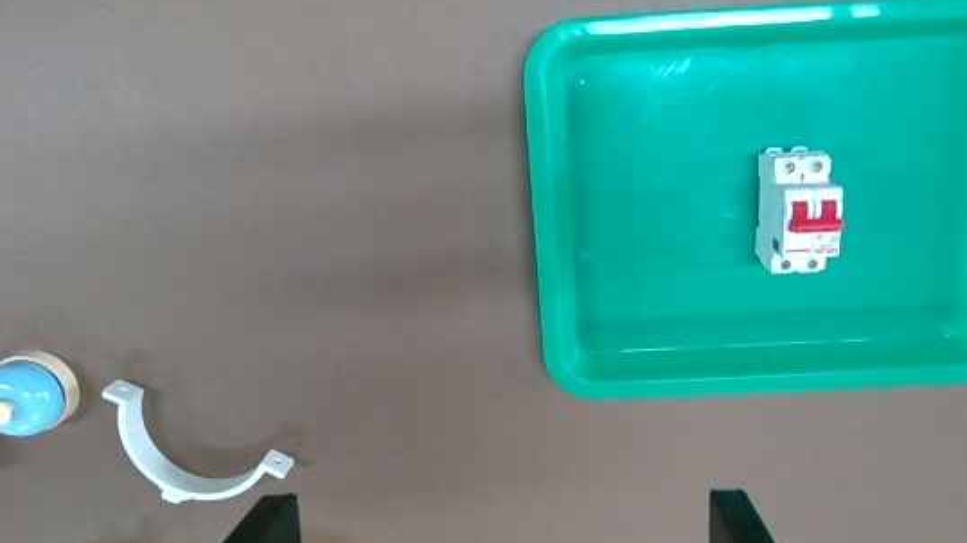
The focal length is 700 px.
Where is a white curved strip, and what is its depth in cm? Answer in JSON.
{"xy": [180, 486], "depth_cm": 55.1}
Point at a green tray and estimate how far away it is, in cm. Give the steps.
Position in the image: (656, 112)
Edges: (785, 6), (805, 388)
Size in the image = √((805 - 785)² + (388 - 6)²) = 383 px
Physical size ≈ 26.1 cm
Distance = focal length · physical size / size in the image = 700 · 26.1 / 383 = 47.7 cm
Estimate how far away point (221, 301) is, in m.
0.525
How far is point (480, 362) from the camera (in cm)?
52.9
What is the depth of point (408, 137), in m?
0.486
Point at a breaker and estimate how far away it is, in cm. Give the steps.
Position in the image: (800, 202)
Edges: (798, 146), (798, 272)
Size in the image = 272 - 146 = 126 px
Physical size ≈ 8.1 cm
Distance = focal length · physical size / size in the image = 700 · 8.1 / 126 = 45.0 cm
